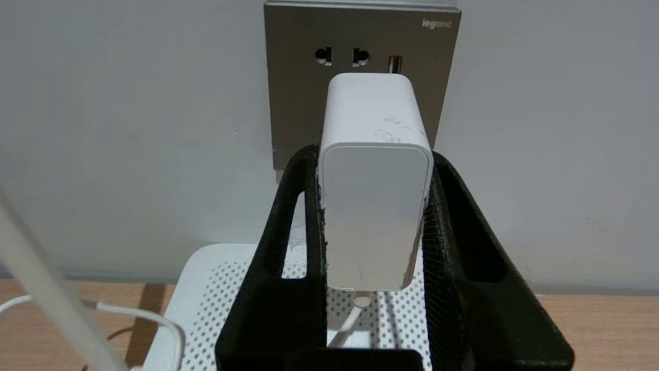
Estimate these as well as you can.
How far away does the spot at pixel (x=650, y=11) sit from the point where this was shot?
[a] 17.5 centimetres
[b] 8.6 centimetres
[a] 17.5 centimetres
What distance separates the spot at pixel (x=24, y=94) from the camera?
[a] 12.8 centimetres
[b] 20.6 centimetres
[b] 20.6 centimetres
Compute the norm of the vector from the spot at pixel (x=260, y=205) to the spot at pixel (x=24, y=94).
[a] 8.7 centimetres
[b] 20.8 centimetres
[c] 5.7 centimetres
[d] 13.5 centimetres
[d] 13.5 centimetres
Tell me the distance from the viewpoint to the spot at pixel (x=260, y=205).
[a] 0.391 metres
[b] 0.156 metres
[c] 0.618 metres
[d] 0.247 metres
[d] 0.247 metres
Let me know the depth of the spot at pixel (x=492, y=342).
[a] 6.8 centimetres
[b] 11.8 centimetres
[a] 6.8 centimetres
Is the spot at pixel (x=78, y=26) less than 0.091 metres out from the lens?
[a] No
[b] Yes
[a] No
